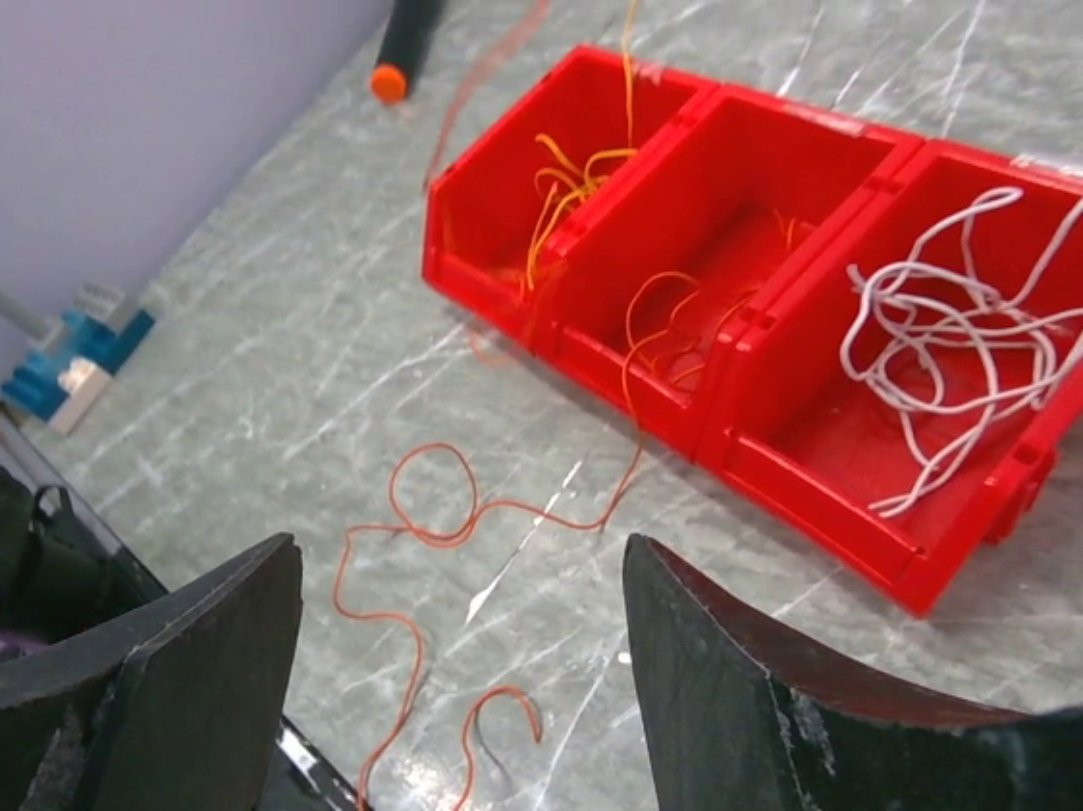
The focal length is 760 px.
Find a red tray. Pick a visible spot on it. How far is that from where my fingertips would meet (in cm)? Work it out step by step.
Where the fingertips would meet: at (461, 552), depth ≈ 14.9 cm
Red tray: at (750, 191), depth ≈ 45.8 cm
Ahead = object depth - fingertip depth = 45.8 - 14.9 = 30.9 cm
Right of the fingertips ≈ 16.5 cm
Down from the fingertips ≈ -18.1 cm
Total distance = sqrt(ahead^2 + right^2 + down^2) = sqrt(30.9^2 + 16.5^2 + (-18.1)^2) = 39.4 cm
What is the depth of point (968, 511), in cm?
27.5
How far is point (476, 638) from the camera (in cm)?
40.5
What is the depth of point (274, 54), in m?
0.768
